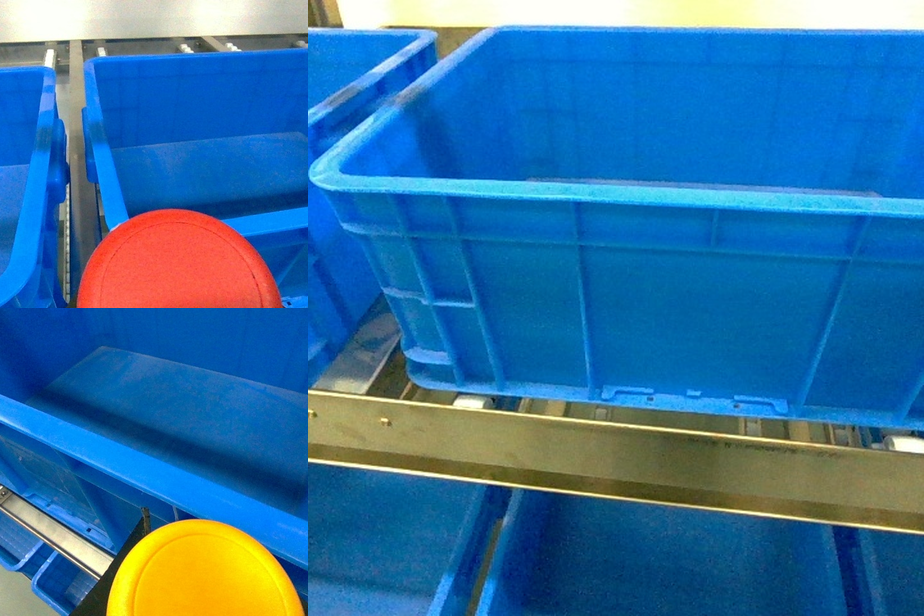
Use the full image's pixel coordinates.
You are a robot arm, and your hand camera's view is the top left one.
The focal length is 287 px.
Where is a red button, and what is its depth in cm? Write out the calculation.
Location: (181, 280)
Edges: (82, 274), (271, 274)
Apparent size = 271 - 82 = 189 px
True size ≈ 4.6 cm
Distance = focal length * true size / apparent size = 287 * 4.6 / 189 = 7.0 cm
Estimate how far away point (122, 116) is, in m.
0.451
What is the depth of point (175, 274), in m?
0.067
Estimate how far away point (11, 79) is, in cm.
36.9
